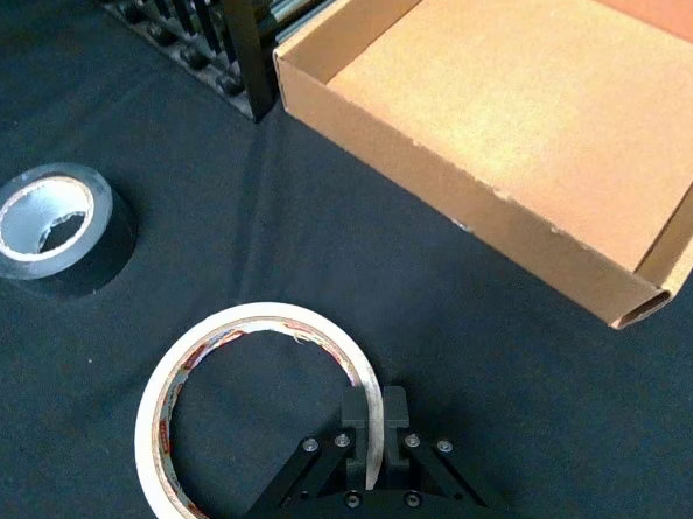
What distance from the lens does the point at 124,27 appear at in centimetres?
29.0

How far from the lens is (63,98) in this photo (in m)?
0.264

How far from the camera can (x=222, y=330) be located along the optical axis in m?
0.189

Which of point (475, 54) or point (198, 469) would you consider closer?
point (198, 469)

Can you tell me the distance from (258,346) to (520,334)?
0.109m

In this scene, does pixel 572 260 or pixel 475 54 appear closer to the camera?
pixel 572 260

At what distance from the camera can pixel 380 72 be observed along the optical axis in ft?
0.858

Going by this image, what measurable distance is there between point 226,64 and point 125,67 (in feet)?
0.268

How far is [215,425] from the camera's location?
7.04 inches

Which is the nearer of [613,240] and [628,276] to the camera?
[628,276]

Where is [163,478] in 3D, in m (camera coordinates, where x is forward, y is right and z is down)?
(0.163, -0.065, 0.078)

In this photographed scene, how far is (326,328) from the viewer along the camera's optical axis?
0.185m

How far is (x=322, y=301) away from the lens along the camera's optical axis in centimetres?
20.0

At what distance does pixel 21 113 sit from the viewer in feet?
0.853

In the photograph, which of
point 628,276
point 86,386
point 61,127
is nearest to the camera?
point 628,276

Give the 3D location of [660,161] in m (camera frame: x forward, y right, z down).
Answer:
(0.225, 0.158, -0.049)

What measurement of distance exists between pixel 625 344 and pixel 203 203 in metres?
0.199

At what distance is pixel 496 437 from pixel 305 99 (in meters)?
0.176

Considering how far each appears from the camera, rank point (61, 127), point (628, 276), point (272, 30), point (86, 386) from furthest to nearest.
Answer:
point (61, 127) > point (272, 30) > point (86, 386) > point (628, 276)

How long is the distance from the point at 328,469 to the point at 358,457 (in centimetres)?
1.4

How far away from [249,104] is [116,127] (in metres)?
0.077

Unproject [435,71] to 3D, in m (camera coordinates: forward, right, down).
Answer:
(0.260, 0.051, -0.107)

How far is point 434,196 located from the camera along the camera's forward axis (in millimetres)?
212
